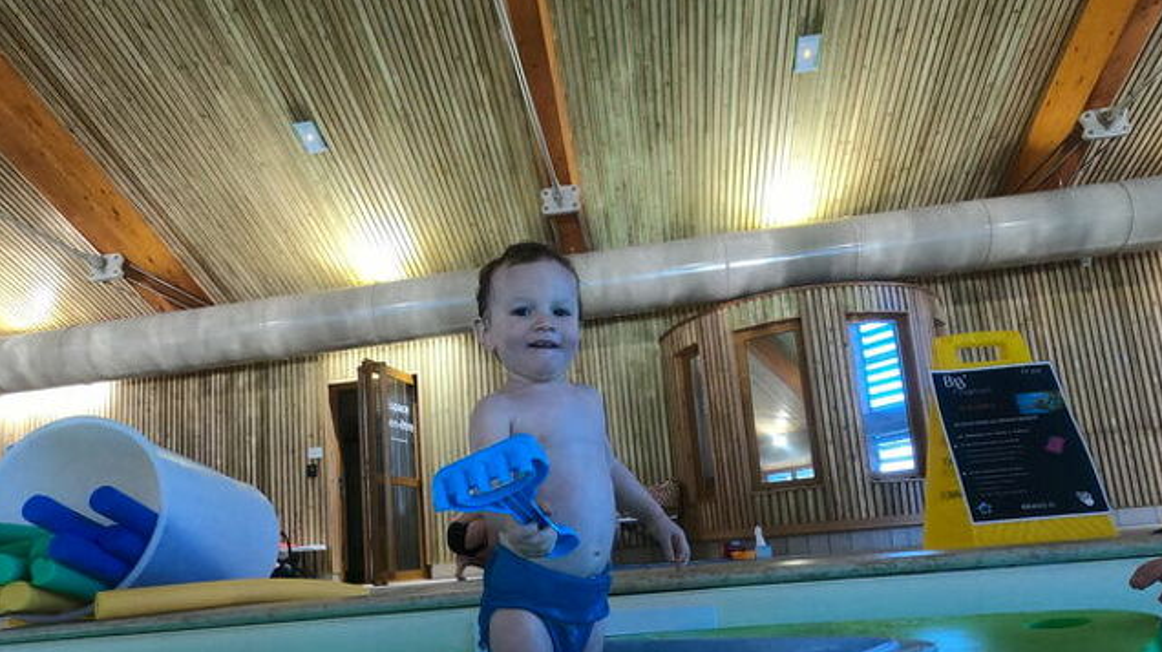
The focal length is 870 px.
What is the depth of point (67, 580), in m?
3.68
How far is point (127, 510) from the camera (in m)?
3.99
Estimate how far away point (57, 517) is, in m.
3.88
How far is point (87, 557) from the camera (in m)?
3.81
